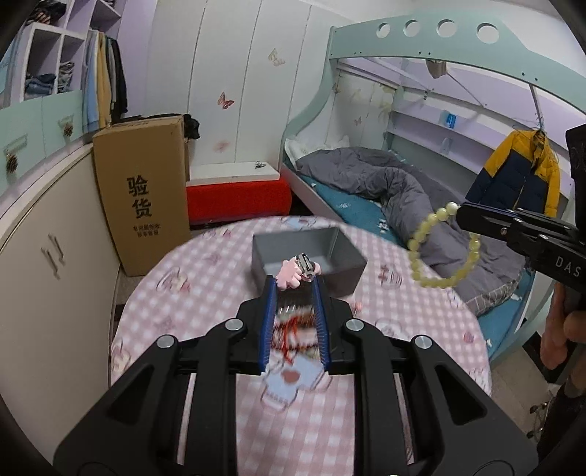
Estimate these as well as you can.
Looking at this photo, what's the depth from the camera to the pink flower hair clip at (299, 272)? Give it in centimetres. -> 13.3
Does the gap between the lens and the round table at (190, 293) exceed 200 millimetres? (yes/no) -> yes
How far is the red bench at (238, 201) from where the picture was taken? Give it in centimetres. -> 150.1
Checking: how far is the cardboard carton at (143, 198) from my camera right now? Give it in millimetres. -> 879
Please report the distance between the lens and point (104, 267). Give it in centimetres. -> 78.4
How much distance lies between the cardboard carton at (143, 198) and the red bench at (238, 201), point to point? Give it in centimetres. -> 70.3
